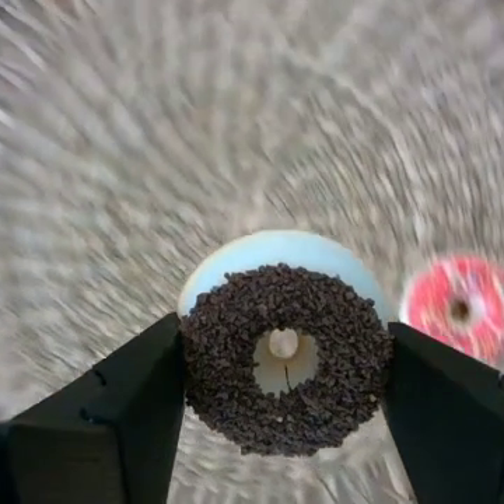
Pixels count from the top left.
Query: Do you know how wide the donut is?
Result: 4.2 centimetres
